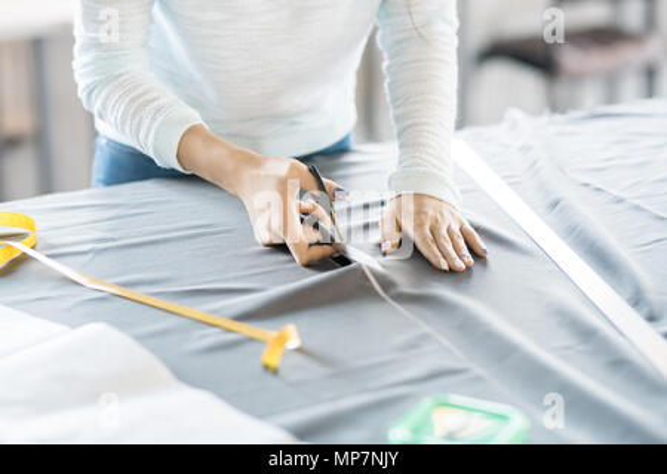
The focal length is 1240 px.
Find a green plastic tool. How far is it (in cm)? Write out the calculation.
Position in the image: (460, 422)
Opposite edges: (390, 428), (528, 422)
Size in pixels = √((528 − 390)² + (428 − 422)²) = 138 px
Actual size ≈ 11.0 cm
Depth = focal length × actual size ÷ size in pixels = 1240 × 11.0 ÷ 138 = 98.8 cm
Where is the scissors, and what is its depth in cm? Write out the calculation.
Position in the image: (335, 228)
Opposite edges: (309, 165), (378, 270)
Size in pixels = √((378 − 309)² + (270 − 165)²) = 126 px
Actual size ≈ 13.0 cm
Depth = focal length × actual size ÷ size in pixels = 1240 × 13.0 ÷ 126 = 127.9 cm
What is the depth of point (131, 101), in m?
1.361
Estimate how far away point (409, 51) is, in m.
1.477
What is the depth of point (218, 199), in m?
1.445
